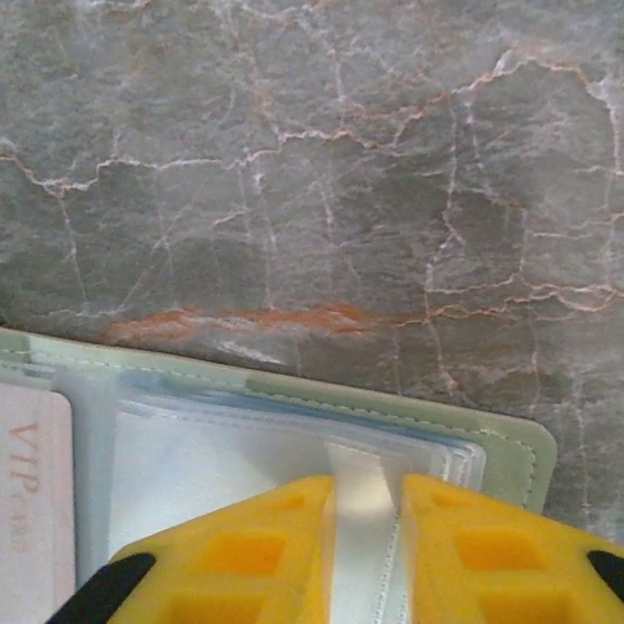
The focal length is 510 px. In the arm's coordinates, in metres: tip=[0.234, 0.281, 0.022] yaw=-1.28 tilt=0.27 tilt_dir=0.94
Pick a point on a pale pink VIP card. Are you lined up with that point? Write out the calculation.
Pale pink VIP card: at (11, 540)
Going straight down, the gripper lands at: (372, 485)
Gap right in the image ~ -0.077 m
Gap up in the image ~ -0.017 m
Image right, in the arm's axes = (cos(yaw), sin(yaw)) = (cos(-1.28), sin(-1.28)) = (0.287, -0.958)
Image up, in the arm's axes = (-sin(yaw), cos(yaw)) = (0.958, 0.287)
Move = gap right * image right + gap up * image up = -0.077 * (0.287, -0.958) + (-0.017) * (0.958, 0.287) = (-0.038, 0.069) m
New position = tip + move = (0.234, 0.281) + (-0.038, 0.069) = (0.196, 0.350) m
Length of the move = sqrt((-0.038)**2 + 0.069**2) = 0.079 m
Lined up (within 0.02 m)? 0.079 >= 0.02, so no
